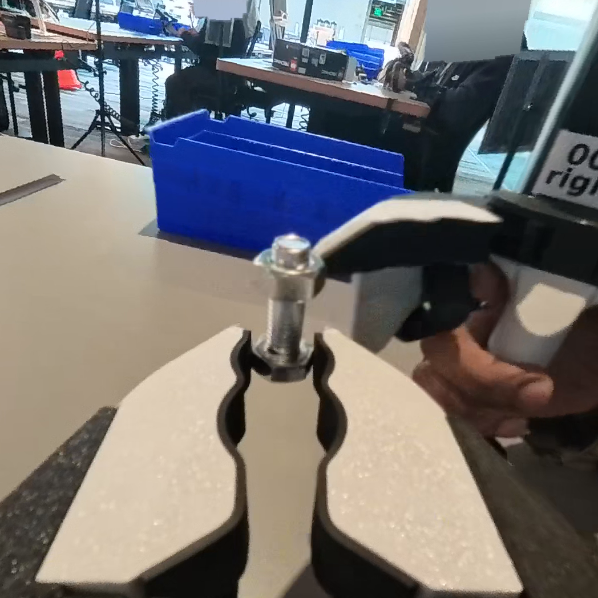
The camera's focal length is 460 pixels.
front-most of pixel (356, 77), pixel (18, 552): Pixel (18, 552)
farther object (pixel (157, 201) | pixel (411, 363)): Pixel (157, 201)
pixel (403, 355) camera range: 39.5 cm
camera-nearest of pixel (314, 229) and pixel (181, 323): Pixel (181, 323)
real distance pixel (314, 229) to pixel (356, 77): 189.5 cm
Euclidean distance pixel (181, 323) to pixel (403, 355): 18.9 cm
